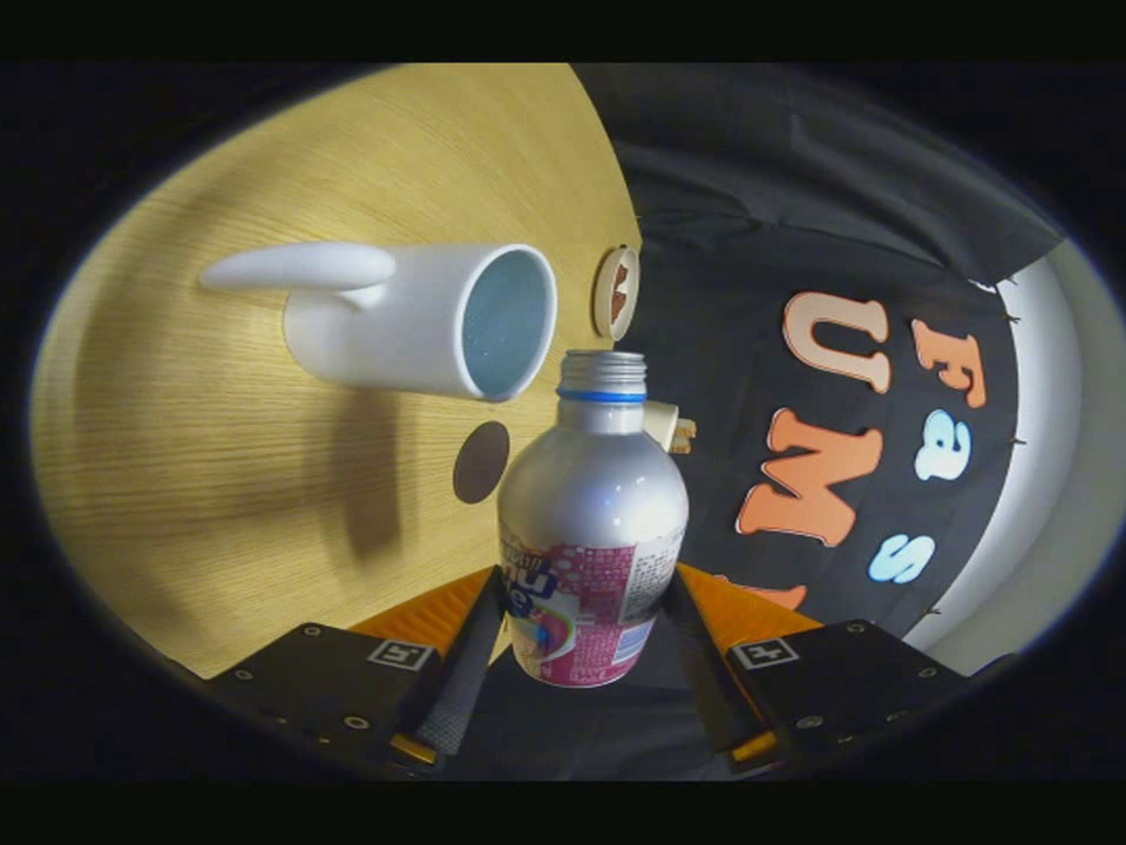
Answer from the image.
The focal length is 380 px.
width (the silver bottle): 62 mm
